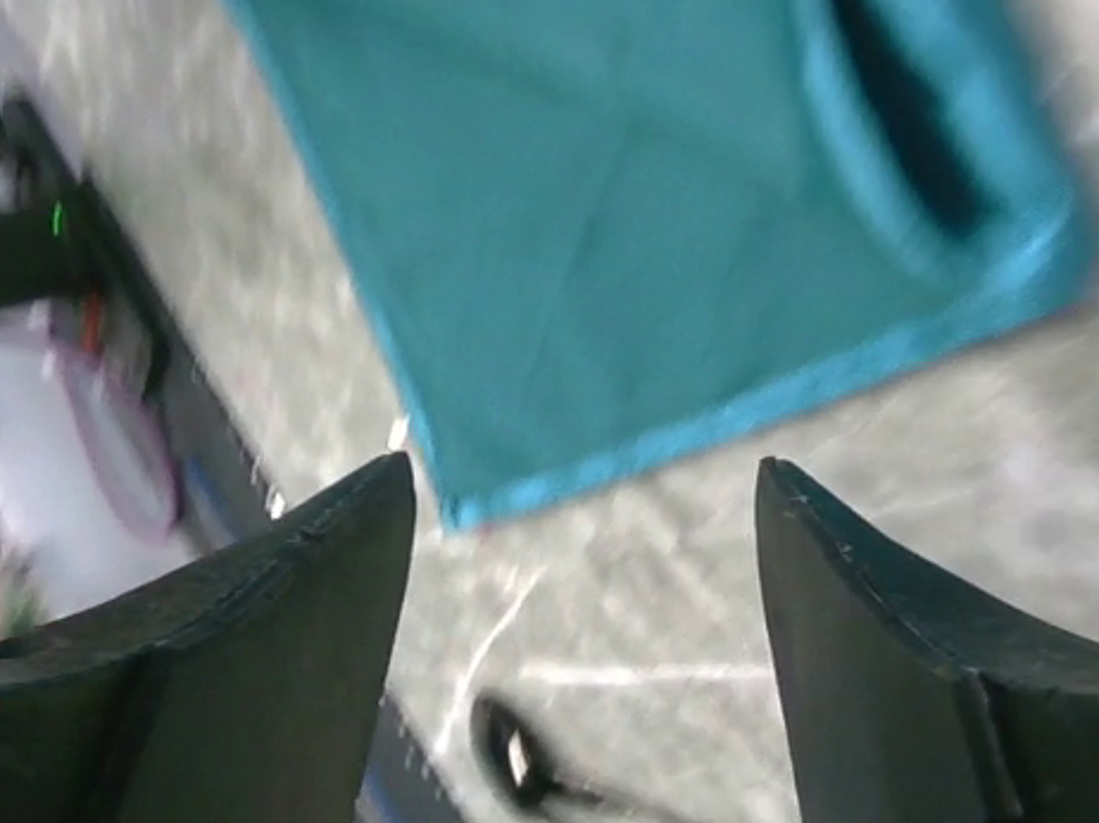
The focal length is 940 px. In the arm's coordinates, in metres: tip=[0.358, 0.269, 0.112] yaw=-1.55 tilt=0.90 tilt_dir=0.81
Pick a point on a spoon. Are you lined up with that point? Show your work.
Spoon: pixel (543, 788)
Spot straight below the gripper: (851, 364)
Error right in the image ≈ -0.113 m
Error up in the image ≈ -0.187 m
Image right, in the arm's axes = (cos(yaw), sin(yaw)) = (cos(-1.55), sin(-1.55)) = (0.021, -1.000)
Image up, in the arm's axes = (-sin(yaw), cos(yaw)) = (1.000, 0.021)
Move = error right × image right + error up × image up = -0.113 × (0.021, -1.000) + (-0.187) × (1.000, 0.021) = (-0.189, 0.109) m
New position = tip + move = (0.358, 0.269) + (-0.189, 0.109) = (0.169, 0.378) m
Length of the move = √((-0.189)² + 0.109²) = 0.218 m
Lined up (within 0.02 m)? 0.218 ≥ 0.02, so no
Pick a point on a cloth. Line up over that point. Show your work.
Cloth: pixel (655, 91)
Spot straight below the gripper: (851, 364)
Error right in the image ≈ -0.060 m
Error up in the image ≈ 0.059 m
Image right, in the arm's axes = (cos(yaw), sin(yaw)) = (cos(-1.55), sin(-1.55)) = (0.021, -1.000)
Image up, in the arm's axes = (-sin(yaw), cos(yaw)) = (1.000, 0.021)
Move = error right × image right + error up × image up = -0.060 × (0.021, -1.000) + 0.059 × (1.000, 0.021) = (0.058, 0.061) m
New position = tip + move = (0.358, 0.269) + (0.058, 0.061) = (0.416, 0.330) m
Length of the move = √(0.058² + 0.061²) = 0.084 m
Lined up to begin with (within 0.02 m)? 0.084 ≥ 0.02, so no
